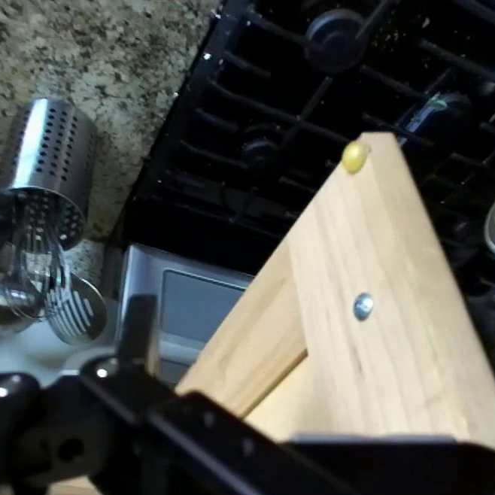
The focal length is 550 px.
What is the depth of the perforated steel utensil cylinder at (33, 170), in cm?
66.0
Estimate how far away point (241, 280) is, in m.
0.86
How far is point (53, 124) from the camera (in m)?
0.71
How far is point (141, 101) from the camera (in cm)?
76.0
